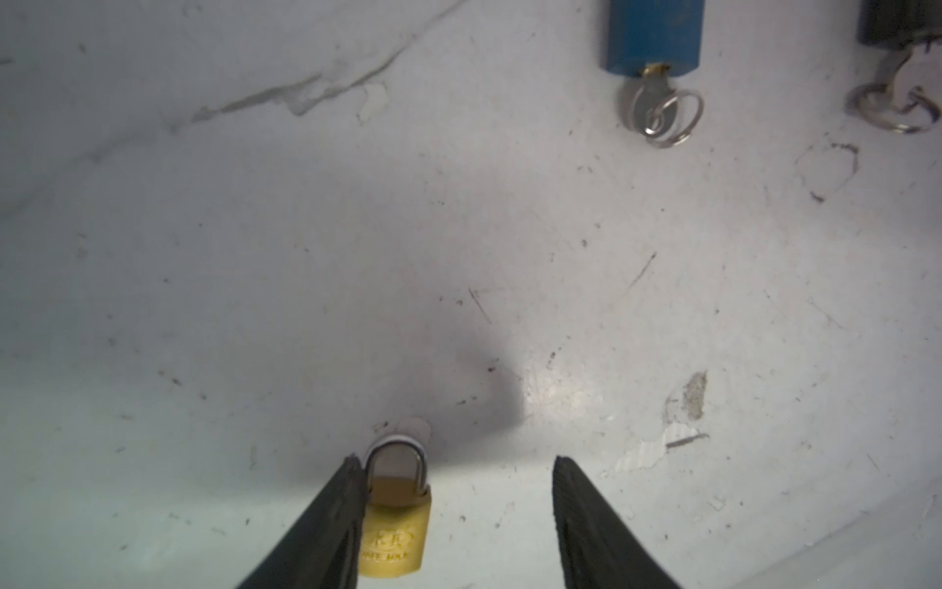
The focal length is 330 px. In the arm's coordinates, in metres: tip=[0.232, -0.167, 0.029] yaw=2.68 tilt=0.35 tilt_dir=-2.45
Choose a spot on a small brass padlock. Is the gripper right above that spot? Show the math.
Small brass padlock: pixel (396, 526)
Going straight down, the gripper lands at: (452, 446)
Offset right in the picture ≈ -0.019 m
Offset up in the picture ≈ -0.016 m
Picture right, in the arm's axes = (cos(yaw), sin(yaw)) = (cos(2.68), sin(2.68)) = (-0.895, 0.445)
Picture up, in the arm's axes = (-sin(yaw), cos(yaw)) = (-0.445, -0.895)
Move = offset right * picture right + offset up * picture up = -0.019 * (-0.895, 0.445) + (-0.016) * (-0.445, -0.895) = (0.024, 0.006) m
Goal = tip + move = (0.232, -0.167) + (0.024, 0.006) = (0.256, -0.161) m
Distance to move = sqrt(0.024^2 + 0.006^2) = 0.025 m
Lined up (within 0.02 m)? 0.025 >= 0.02, so no
